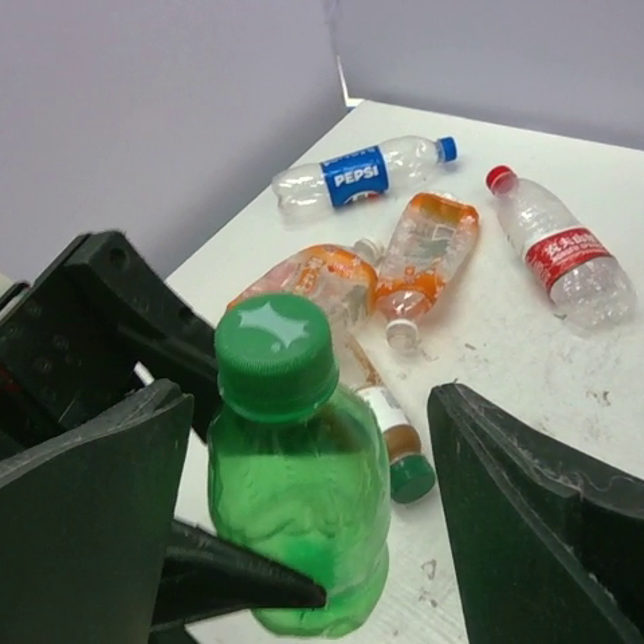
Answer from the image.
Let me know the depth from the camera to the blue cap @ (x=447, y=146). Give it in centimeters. 72.9 centimeters
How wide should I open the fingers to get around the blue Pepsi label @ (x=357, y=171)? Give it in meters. 0.074 meters
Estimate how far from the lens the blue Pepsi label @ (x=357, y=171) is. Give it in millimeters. 716 millimeters
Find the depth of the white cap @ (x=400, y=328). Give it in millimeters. 551 millimeters
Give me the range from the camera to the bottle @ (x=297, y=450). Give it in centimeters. 15.8 centimeters
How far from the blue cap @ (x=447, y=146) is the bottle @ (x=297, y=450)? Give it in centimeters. 64.6 centimeters
